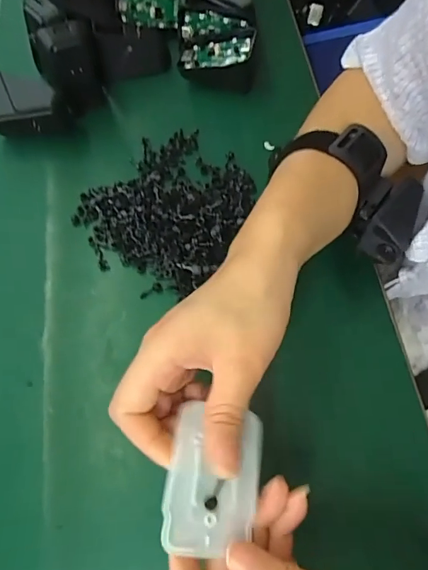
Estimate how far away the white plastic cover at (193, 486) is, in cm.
21.2
